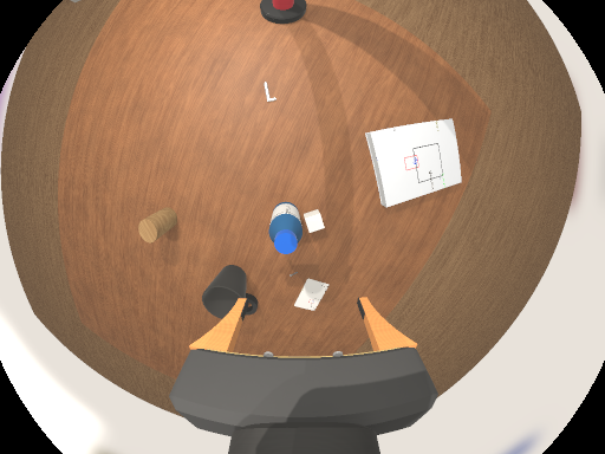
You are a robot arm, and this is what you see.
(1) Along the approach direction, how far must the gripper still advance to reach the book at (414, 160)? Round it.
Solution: Approx. 24 cm
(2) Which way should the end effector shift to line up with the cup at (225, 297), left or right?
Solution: Left
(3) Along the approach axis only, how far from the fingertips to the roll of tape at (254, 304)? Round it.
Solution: Approx. 24 cm
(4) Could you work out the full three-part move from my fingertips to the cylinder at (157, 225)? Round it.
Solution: Left: 26 cm, then up: 1 cm, then forward: 16 cm
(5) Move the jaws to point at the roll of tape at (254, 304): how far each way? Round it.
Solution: Left: 11 cm, then down: 20 cm
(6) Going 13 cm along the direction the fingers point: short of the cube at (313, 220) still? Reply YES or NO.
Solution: YES
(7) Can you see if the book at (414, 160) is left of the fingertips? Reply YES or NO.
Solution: NO
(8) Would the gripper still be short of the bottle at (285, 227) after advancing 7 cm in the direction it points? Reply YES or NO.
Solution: YES
